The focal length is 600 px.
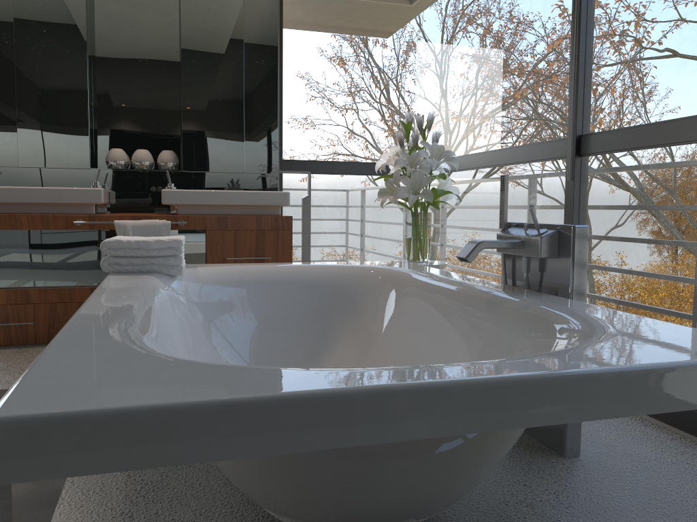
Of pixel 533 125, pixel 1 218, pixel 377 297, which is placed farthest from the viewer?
pixel 533 125

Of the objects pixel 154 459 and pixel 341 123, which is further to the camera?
pixel 341 123

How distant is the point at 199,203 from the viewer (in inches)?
139

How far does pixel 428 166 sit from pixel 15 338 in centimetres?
238

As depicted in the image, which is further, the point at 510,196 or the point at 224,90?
the point at 510,196

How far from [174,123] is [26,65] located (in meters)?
0.91

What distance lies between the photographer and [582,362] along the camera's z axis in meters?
1.01

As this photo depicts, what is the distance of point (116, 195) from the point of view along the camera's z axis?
3772mm

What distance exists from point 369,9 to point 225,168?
6785 millimetres

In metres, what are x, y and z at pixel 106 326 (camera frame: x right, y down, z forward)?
(-0.51, 0.15, 1.28)

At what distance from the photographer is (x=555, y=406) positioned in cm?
95

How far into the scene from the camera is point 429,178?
3.00 meters

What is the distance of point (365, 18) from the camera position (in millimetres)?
10052

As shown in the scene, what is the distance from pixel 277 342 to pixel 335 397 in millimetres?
1721

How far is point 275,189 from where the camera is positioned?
4052mm

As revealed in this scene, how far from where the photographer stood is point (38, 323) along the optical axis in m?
3.28

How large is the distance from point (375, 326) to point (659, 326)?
1288mm

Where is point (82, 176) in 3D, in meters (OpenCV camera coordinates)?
(-1.63, -0.48, 3.71)

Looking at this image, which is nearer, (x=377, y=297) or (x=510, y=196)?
(x=377, y=297)

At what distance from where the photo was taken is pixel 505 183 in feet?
6.88

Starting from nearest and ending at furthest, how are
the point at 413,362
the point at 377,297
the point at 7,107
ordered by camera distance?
the point at 413,362, the point at 377,297, the point at 7,107

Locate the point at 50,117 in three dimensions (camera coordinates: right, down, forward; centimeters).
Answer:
(-179, -82, 362)

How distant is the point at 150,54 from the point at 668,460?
3.68 m
